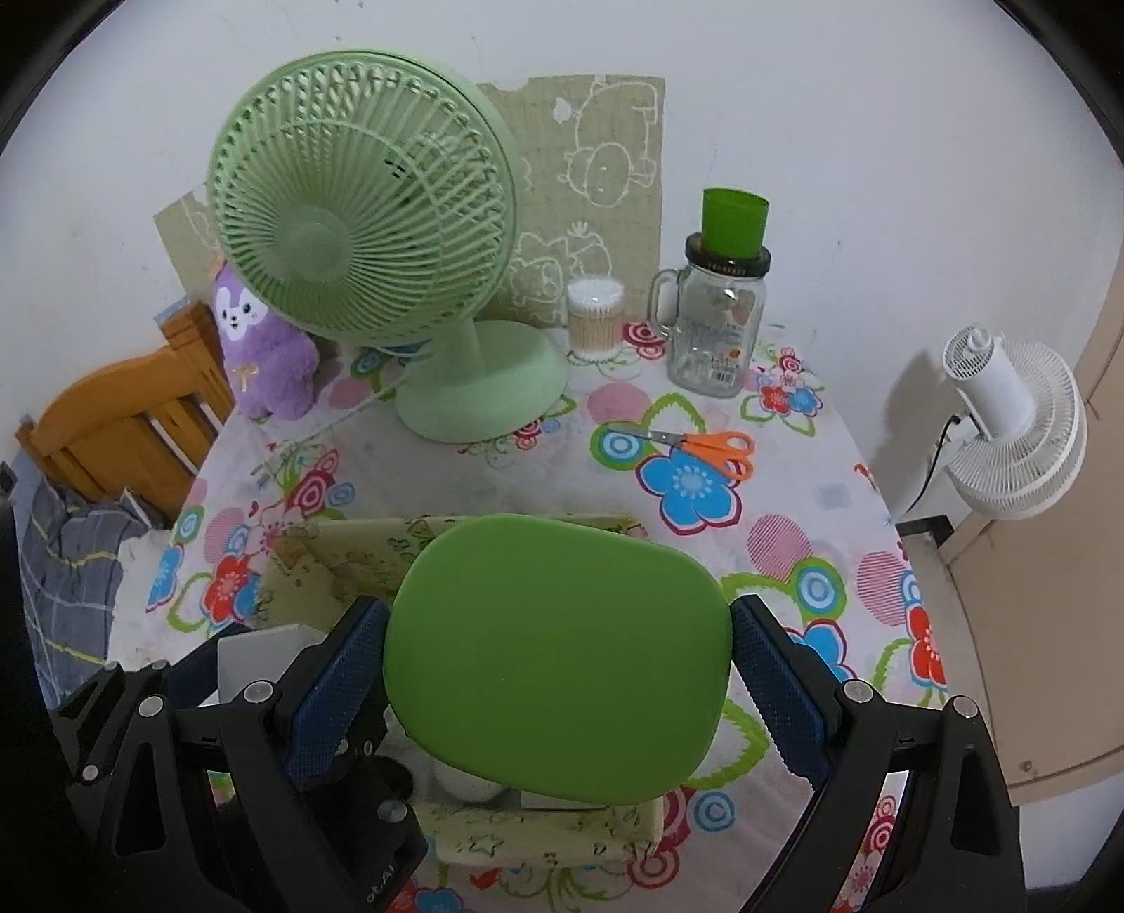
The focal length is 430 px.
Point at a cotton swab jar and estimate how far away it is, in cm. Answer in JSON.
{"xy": [595, 299], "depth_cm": 37.4}
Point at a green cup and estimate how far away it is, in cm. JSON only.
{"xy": [735, 217], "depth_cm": 25.4}
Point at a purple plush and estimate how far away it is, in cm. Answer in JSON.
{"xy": [271, 359], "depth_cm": 36.5}
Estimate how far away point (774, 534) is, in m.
0.291
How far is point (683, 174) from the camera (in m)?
0.338
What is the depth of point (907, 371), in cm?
52.2
